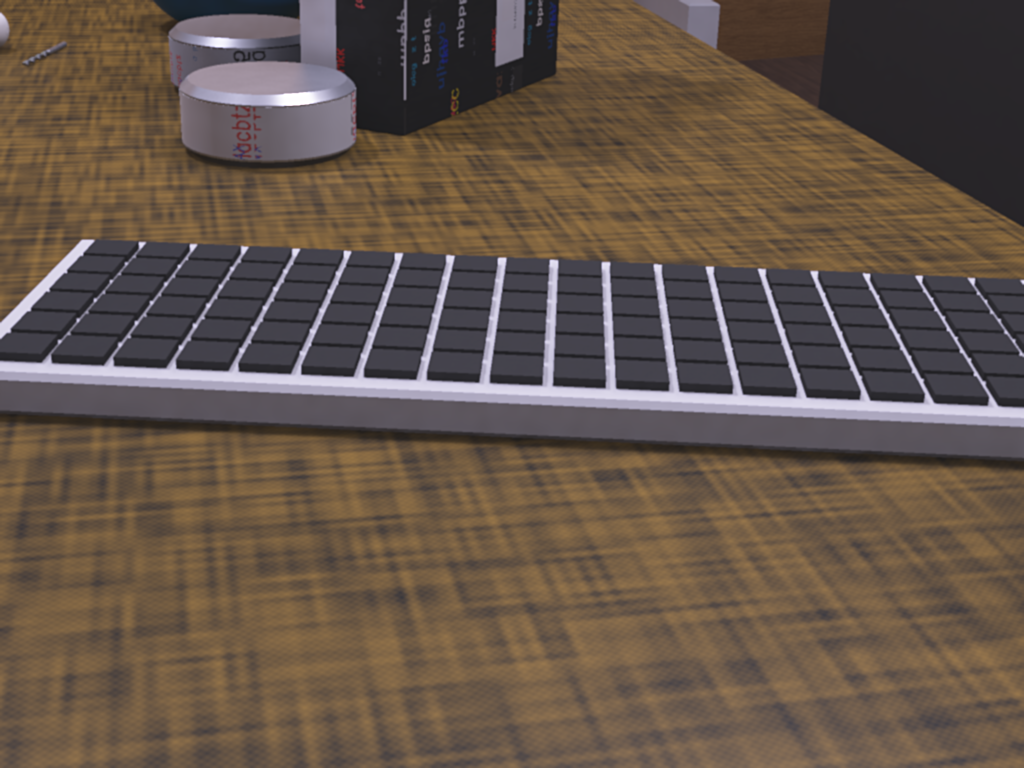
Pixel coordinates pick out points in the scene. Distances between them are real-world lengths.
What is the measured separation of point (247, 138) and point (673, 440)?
1.109ft

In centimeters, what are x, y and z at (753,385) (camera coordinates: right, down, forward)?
(7.2, 0.0, 45.4)

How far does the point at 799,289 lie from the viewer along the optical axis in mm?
535

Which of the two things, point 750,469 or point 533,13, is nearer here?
point 750,469

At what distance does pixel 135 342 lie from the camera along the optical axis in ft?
1.542

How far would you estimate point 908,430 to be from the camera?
1.467 feet

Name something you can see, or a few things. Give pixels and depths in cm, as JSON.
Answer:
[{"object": "keyboard", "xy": [523, 349], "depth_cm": 47.5}]

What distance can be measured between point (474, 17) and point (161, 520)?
0.491 meters

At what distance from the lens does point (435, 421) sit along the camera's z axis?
0.452m

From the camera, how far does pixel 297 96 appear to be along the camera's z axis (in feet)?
2.332

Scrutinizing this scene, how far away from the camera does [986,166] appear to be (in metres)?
1.141

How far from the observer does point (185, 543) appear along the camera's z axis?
1.282 ft

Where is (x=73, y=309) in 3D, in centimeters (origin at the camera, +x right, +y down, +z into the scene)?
(-14.3, -2.4, 49.5)

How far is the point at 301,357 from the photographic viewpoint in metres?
0.471

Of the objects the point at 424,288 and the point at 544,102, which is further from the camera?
the point at 544,102

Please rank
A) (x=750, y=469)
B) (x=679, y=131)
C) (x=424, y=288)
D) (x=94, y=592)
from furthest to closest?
(x=679, y=131) → (x=424, y=288) → (x=750, y=469) → (x=94, y=592)

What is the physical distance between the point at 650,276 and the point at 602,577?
0.185m

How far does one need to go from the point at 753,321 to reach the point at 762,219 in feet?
0.571
